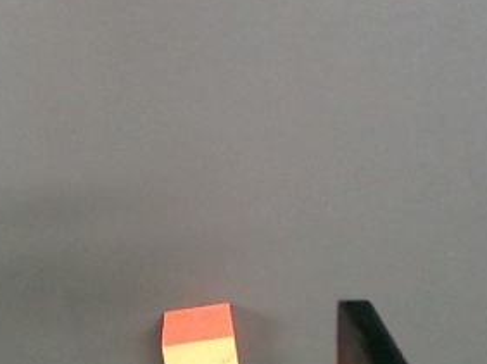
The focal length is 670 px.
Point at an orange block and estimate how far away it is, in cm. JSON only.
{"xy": [199, 340], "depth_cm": 55.6}
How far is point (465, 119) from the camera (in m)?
0.581
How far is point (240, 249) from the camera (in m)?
0.604
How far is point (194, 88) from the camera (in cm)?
58.2
